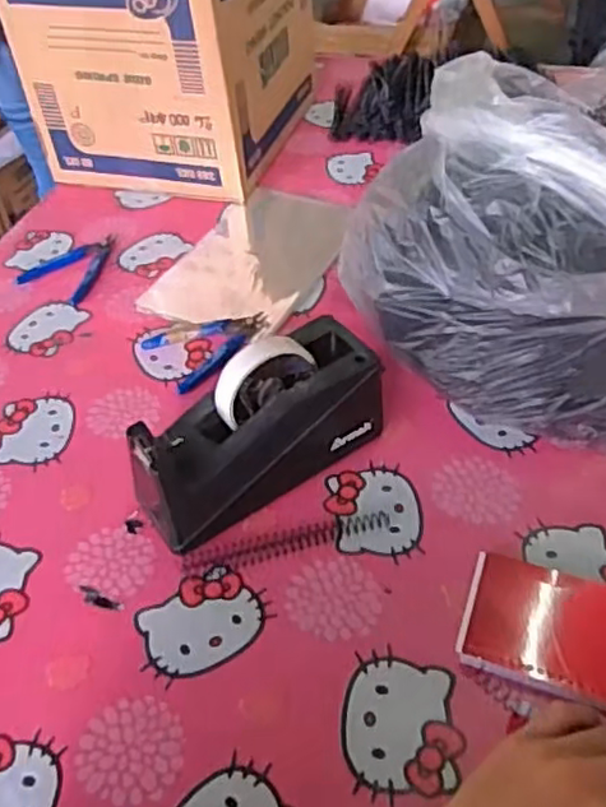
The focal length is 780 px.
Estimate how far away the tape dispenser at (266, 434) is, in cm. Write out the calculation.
Endpoints: (138, 503), (380, 361)
Real size ≈ 22.2 cm
Size in the image = √((380 - 138)² + (503 - 361)²) = 281 px
Depth = focal length · real size / size in the image = 780 · 22.2 / 281 = 61.6 cm
